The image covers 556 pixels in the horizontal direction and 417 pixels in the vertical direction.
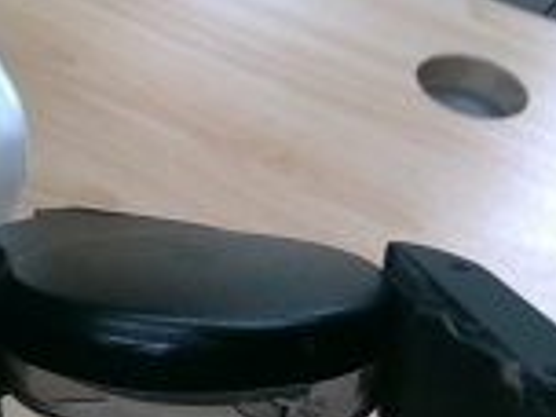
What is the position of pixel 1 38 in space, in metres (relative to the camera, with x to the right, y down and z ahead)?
(-0.125, -0.078, 0.349)

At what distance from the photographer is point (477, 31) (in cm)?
41.9

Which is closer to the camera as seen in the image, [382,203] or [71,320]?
[71,320]

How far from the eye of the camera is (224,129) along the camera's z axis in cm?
33.0

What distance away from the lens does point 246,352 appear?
8.3 centimetres

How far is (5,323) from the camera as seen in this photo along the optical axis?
0.087m

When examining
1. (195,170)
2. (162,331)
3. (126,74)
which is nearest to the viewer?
(162,331)

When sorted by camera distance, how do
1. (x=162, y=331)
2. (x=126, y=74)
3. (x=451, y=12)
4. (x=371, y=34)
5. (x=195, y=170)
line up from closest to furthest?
(x=162, y=331) < (x=195, y=170) < (x=126, y=74) < (x=371, y=34) < (x=451, y=12)

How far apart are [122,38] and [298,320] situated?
0.301m

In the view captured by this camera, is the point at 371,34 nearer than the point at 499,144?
No

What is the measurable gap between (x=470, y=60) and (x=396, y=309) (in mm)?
326

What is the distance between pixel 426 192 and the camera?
32.3 cm

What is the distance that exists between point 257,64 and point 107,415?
0.297 meters

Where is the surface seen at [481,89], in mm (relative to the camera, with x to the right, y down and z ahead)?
(91, -55, 399)

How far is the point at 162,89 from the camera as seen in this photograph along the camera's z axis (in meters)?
0.342

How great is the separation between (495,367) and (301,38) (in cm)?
32.7

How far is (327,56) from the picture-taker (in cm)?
38.1

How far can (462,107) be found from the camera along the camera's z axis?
0.383 m

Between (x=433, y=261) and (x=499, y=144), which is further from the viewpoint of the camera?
(x=499, y=144)

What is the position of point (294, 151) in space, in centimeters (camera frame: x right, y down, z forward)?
(0.5, -2.2, 32.7)

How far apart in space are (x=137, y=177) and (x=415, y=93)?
0.138 m

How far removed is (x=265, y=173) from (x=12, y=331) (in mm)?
230

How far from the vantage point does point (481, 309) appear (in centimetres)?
8.7
